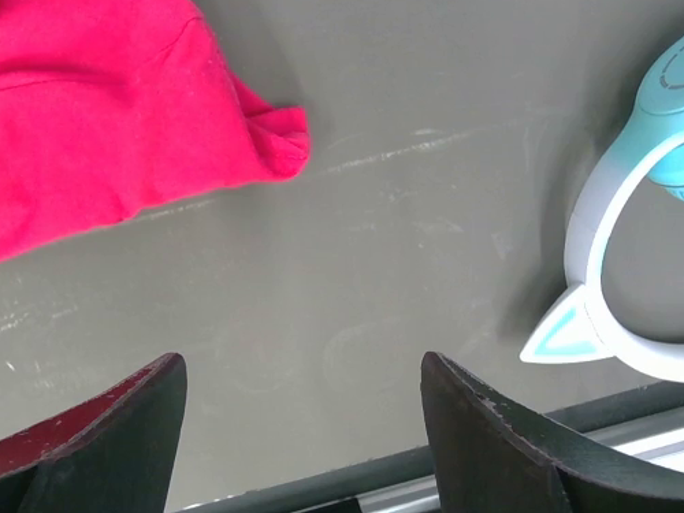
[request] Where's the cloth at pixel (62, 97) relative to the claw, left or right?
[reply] left
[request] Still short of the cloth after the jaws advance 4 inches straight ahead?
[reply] yes
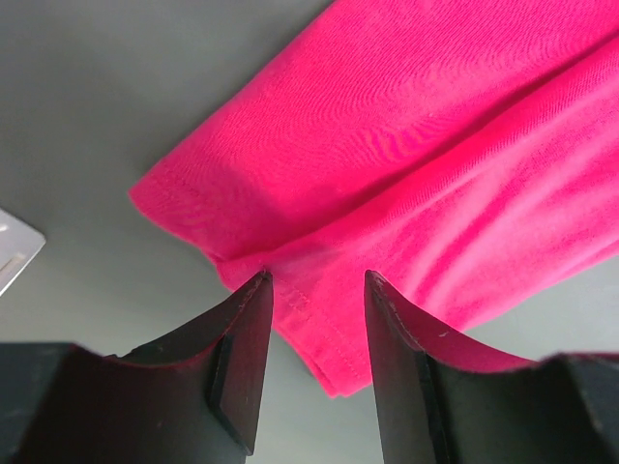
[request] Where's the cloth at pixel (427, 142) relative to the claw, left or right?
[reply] right
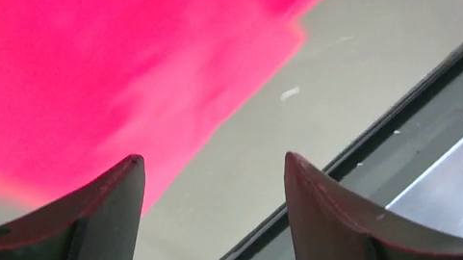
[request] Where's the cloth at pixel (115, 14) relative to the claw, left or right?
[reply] left
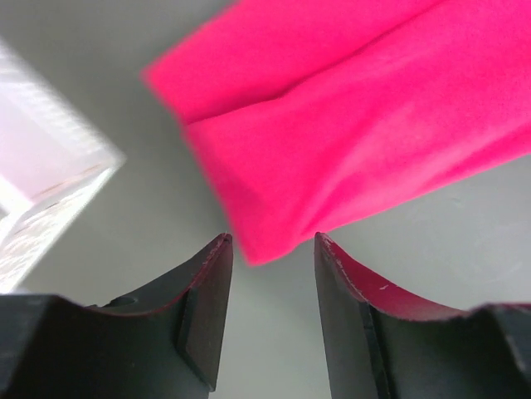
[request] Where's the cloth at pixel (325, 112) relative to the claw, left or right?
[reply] right
